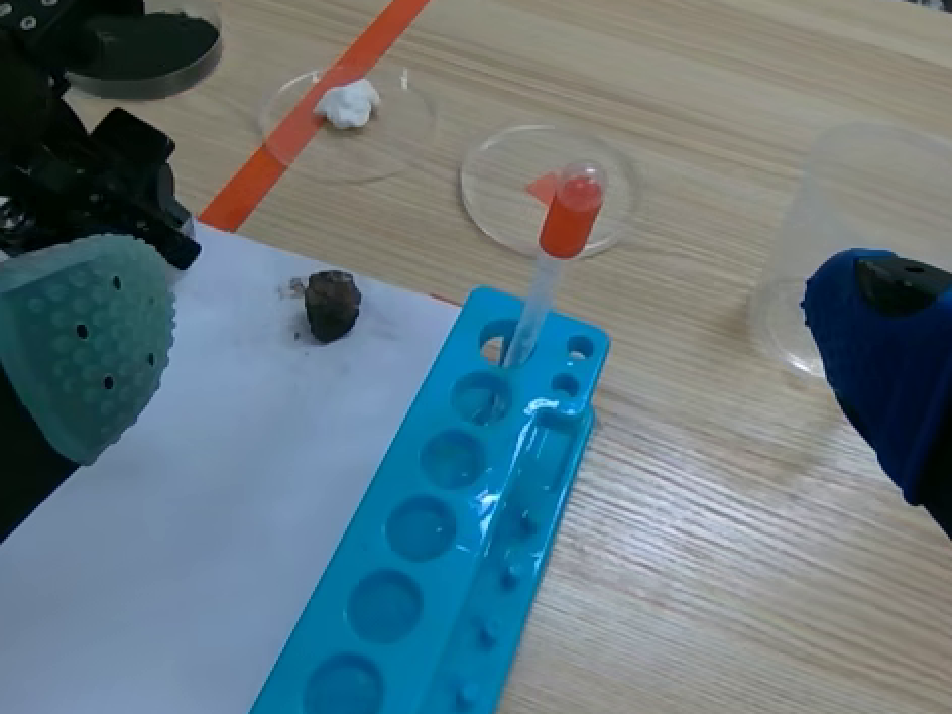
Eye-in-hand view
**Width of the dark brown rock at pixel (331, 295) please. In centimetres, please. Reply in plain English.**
The dark brown rock at pixel (331, 295) is roughly 2.1 cm across.

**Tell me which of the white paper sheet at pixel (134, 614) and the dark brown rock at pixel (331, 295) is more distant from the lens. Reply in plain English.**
Of the two, the white paper sheet at pixel (134, 614) and the dark brown rock at pixel (331, 295), the farther is the dark brown rock.

